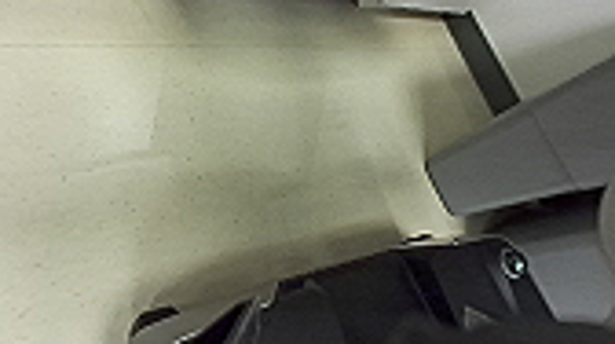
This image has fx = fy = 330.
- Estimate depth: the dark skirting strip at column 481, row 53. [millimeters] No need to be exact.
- About 1312 millimeters.
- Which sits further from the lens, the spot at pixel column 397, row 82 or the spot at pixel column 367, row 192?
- The spot at pixel column 397, row 82.
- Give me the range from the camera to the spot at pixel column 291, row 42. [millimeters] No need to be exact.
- About 971 millimeters.
